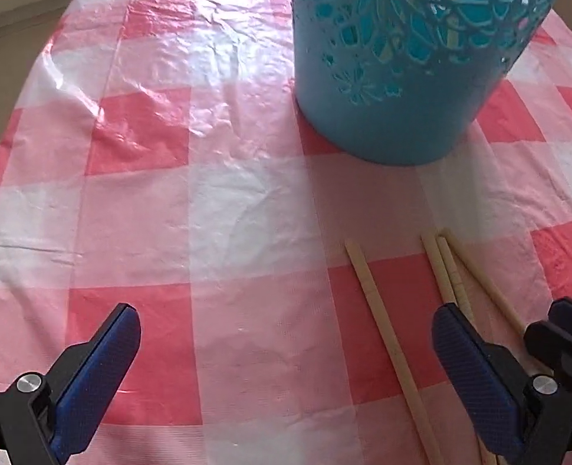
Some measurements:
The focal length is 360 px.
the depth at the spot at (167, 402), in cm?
Approximately 11.9 centimetres

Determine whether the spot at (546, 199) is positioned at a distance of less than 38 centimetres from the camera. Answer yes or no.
Yes

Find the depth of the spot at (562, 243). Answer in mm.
Approximately 155 millimetres

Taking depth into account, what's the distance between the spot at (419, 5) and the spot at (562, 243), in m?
Approximately 0.149 metres

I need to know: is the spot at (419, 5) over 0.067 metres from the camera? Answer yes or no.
Yes

